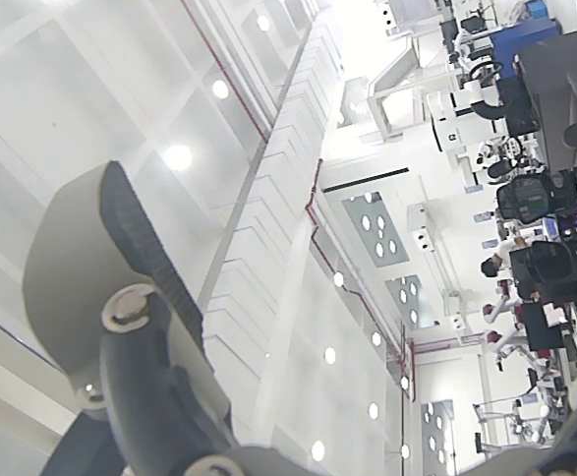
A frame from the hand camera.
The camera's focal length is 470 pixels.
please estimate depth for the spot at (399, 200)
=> 6.7 meters
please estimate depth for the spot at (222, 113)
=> 6.5 meters
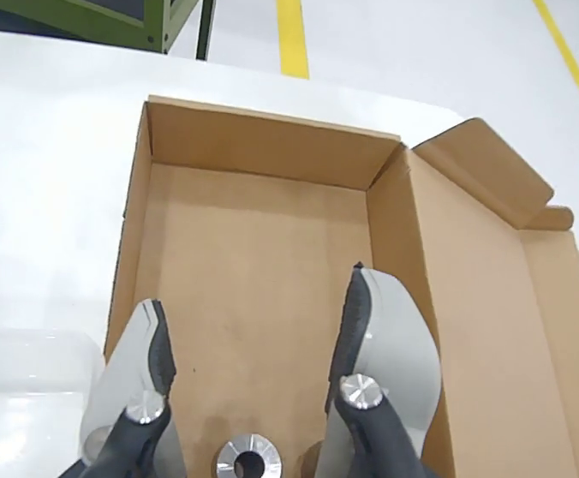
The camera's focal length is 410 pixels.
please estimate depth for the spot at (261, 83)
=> 0.5 meters
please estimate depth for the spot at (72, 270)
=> 0.3 meters
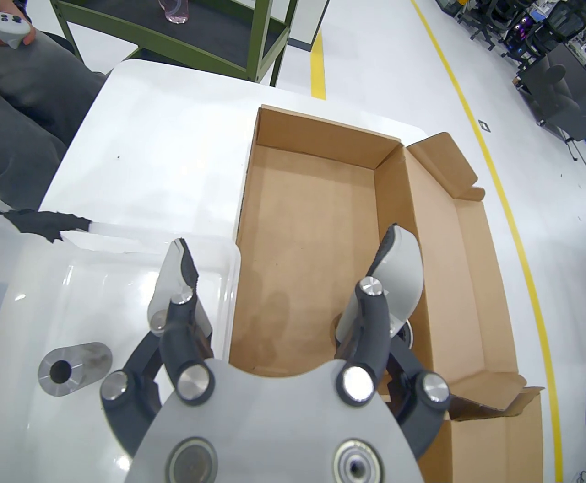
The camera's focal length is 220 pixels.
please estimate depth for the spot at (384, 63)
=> 1.7 meters
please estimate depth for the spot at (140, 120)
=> 0.3 meters
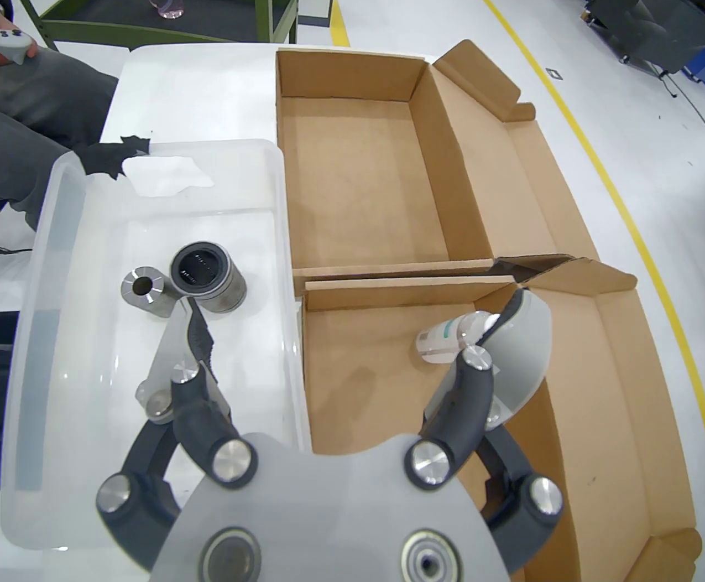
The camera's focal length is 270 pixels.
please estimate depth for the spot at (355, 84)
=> 0.4 meters
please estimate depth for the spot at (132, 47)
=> 0.6 meters
